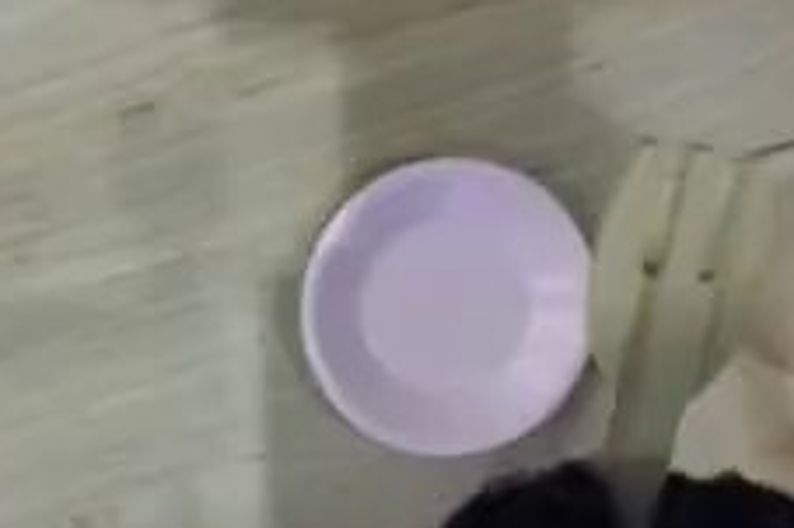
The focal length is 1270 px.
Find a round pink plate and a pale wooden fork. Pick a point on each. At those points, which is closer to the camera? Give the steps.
Round pink plate: at (445, 302), depth ≈ 34.3 cm
Pale wooden fork: at (666, 295), depth ≈ 19.4 cm
Depths: 19.4 < 34.3
Answer: pale wooden fork
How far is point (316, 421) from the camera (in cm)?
35.1
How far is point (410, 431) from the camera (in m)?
0.34
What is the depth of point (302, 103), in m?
0.33
